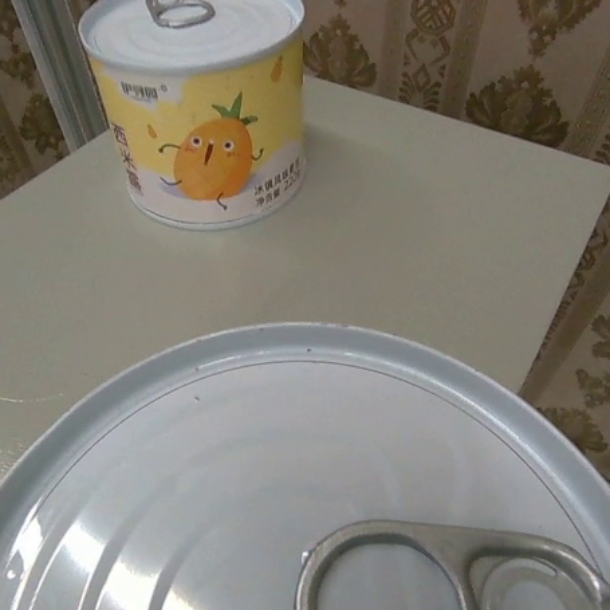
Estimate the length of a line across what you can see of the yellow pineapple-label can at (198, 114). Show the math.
Physical size ≈ 6.9 cm
Edges: (106, 114), (303, 114)
Apparent size = 303 − 106 = 197 px
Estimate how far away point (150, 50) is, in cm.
16.5
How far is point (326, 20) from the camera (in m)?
0.39
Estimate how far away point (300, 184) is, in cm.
21.6
